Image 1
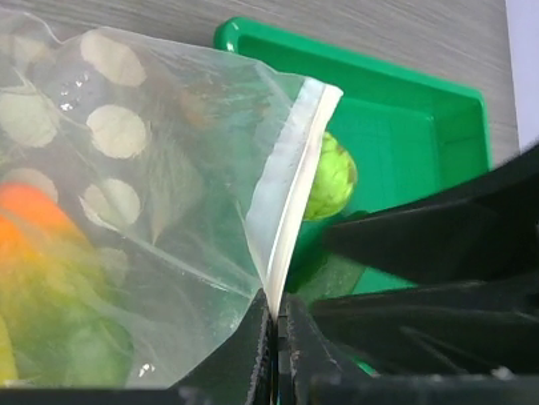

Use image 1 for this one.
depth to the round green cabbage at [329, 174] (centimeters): 35.3
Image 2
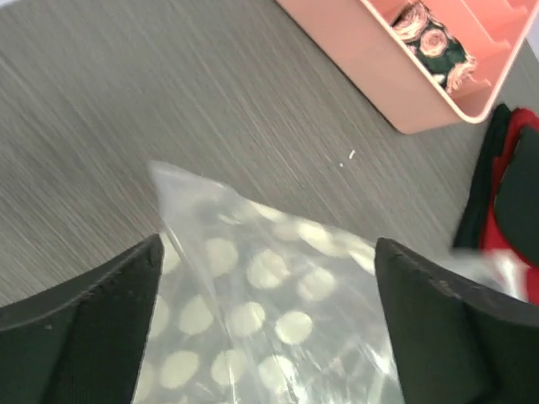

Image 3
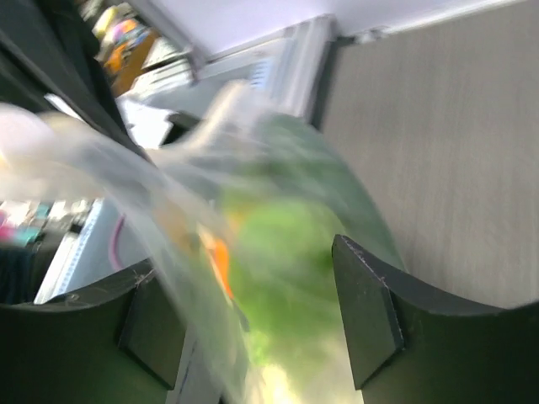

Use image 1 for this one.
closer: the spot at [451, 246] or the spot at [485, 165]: spot at [451, 246]
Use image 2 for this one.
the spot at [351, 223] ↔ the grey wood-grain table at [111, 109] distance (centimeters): 22.7
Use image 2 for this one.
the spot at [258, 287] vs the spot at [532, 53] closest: spot at [258, 287]
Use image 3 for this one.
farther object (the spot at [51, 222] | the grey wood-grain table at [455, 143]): spot at [51, 222]
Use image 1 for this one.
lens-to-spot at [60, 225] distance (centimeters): 24.8
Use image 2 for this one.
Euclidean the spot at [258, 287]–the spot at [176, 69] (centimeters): 18.7
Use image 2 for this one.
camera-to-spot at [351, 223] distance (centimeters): 36.8
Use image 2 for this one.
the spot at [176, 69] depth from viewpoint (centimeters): 31.4
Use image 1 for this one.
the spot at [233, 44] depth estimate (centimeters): 32.6
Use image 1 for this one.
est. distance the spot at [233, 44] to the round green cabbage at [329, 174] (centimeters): 10.3
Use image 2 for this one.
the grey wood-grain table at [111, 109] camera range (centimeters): 28.9
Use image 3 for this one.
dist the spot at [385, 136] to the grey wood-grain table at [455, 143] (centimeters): 7.2
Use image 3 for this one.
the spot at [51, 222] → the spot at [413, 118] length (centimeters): 81.2
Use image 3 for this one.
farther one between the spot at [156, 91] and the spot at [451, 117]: spot at [156, 91]
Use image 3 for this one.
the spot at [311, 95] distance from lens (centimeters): 47.5
